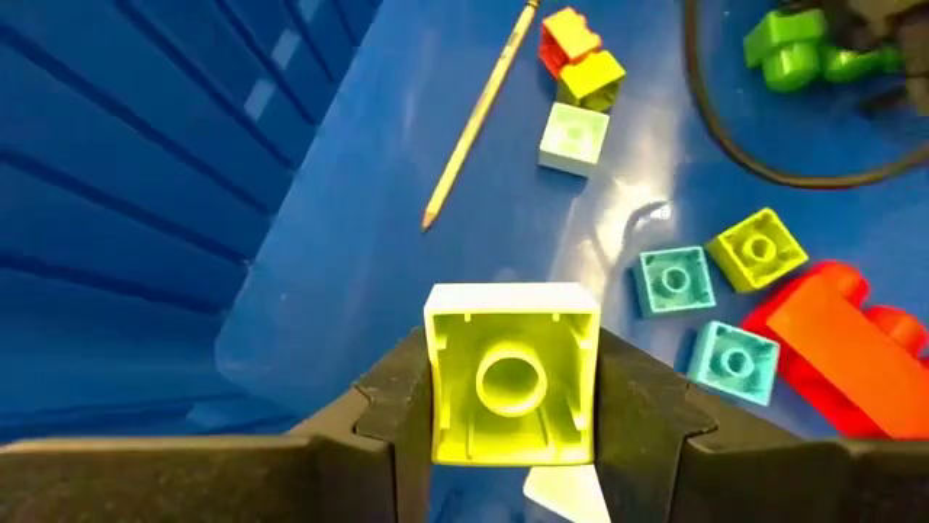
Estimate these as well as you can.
Tap the green block near 575,128 on its right side, camera view. Does the green block near 575,128 end up closer or farther, relative to the blue block near 733,363? Format: JSON
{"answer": "farther"}

To pass between the blue block near 733,363 and the small yellow-green hollow plastic block near 511,331 without going around either, which side of the blue block near 733,363 should the fingers skim past, right or left? Format: JSON
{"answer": "left"}

If this scene were split into depth-ordered layers for compositing, would the layer for the small yellow-green hollow plastic block near 511,331 sit below the layer for the blue block near 733,363? Format: JSON
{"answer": "no"}

